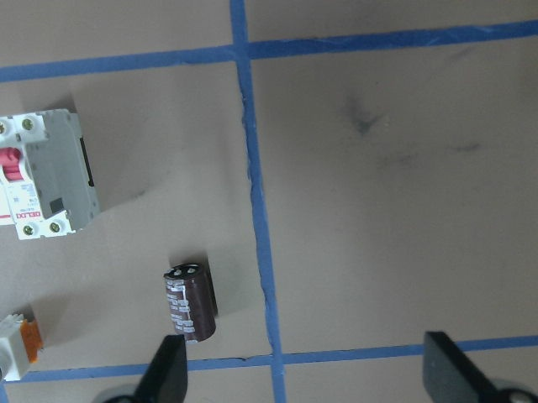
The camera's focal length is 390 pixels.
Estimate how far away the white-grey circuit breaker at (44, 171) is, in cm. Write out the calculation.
Actual size ≈ 7.7 cm
Endpoints: (38, 112), (52, 237)
Size in pixels = √((52 - 38)² + (237 - 112)²) = 126 px
Depth = focal length × actual size / size in pixels = 390 × 7.7 / 126 = 23.8 cm
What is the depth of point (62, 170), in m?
0.244
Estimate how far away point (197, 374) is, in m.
0.321
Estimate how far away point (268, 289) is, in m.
0.300
